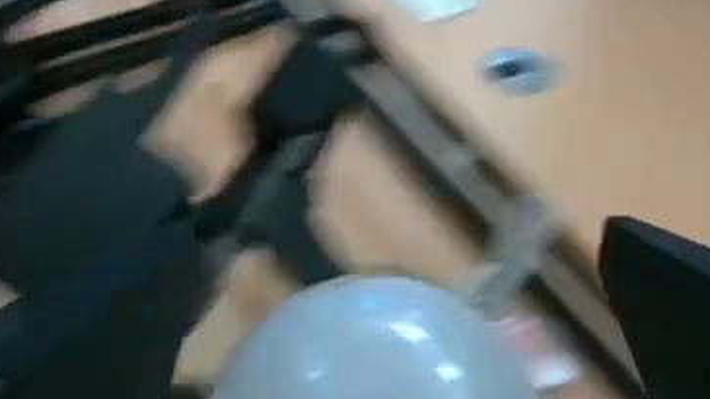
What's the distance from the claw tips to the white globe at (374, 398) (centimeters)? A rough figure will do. 3 cm
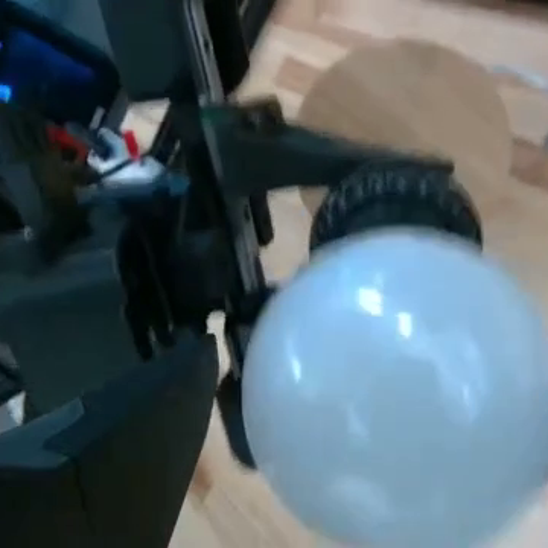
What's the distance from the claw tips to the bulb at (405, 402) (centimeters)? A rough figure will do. 3 cm
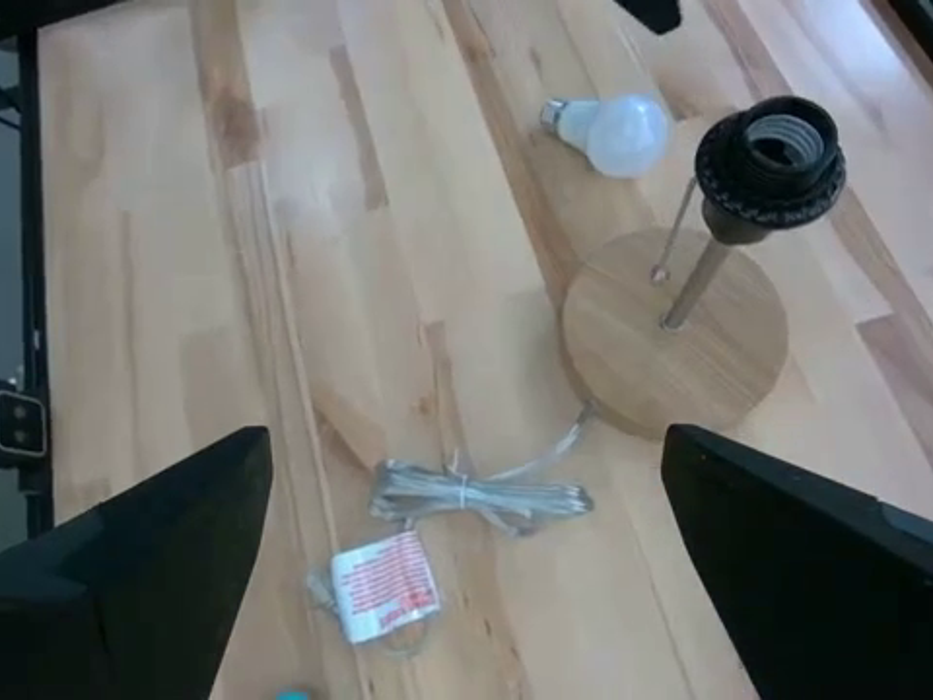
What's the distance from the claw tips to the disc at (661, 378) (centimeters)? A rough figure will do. 32 cm
